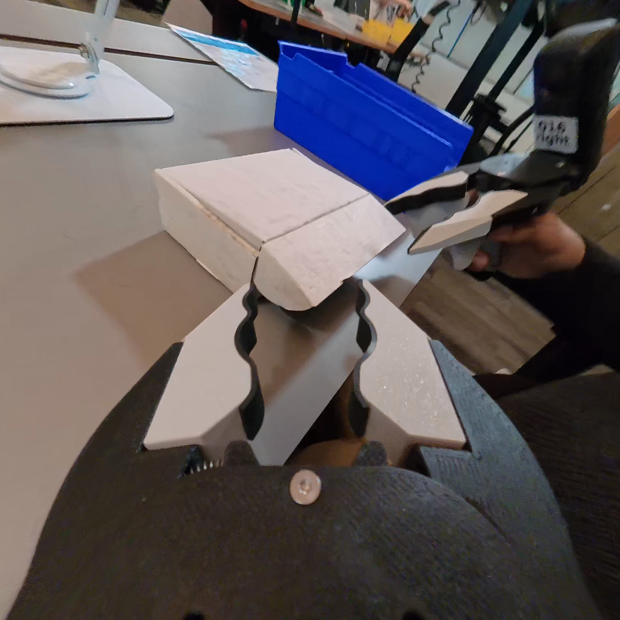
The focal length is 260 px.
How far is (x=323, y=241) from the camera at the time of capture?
19.1 centimetres

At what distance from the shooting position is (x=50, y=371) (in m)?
0.14

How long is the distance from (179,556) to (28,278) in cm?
20.8

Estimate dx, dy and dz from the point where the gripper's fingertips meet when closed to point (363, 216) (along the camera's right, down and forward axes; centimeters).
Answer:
(4.7, -6.8, 7.9)

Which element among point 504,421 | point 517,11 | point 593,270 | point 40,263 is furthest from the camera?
point 517,11

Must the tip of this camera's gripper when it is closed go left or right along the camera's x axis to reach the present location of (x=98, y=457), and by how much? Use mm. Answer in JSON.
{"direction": "left", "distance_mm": 47}

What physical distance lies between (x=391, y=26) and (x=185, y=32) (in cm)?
384.3

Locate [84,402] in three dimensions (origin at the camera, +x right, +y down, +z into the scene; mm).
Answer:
(-118, 49, 137)

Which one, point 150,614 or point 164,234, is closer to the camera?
point 150,614

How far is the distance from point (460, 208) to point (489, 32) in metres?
7.25

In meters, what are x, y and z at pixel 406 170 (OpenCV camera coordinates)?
(0.134, -0.196, 0.364)

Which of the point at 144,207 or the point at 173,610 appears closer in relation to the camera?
the point at 173,610

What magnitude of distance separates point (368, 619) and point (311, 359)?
161mm

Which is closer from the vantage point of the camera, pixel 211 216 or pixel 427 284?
pixel 211 216

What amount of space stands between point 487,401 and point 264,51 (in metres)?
3.42

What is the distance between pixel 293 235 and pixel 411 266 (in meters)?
0.20

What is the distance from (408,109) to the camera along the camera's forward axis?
18.86 inches

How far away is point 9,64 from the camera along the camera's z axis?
0.906 feet

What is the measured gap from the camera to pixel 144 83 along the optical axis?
14.94 inches

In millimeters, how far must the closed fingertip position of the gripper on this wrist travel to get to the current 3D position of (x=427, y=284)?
1670

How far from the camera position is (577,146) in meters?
0.21

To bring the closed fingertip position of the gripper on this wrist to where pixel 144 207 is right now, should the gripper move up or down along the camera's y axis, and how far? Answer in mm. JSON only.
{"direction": "up", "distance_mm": 78}

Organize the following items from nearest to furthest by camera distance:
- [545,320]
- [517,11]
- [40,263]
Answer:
[40,263]
[517,11]
[545,320]

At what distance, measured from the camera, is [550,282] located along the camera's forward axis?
0.30 metres

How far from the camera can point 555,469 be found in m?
0.16

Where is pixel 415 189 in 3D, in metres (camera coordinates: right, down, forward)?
(0.107, -0.123, 0.265)

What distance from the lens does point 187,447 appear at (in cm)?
6.1
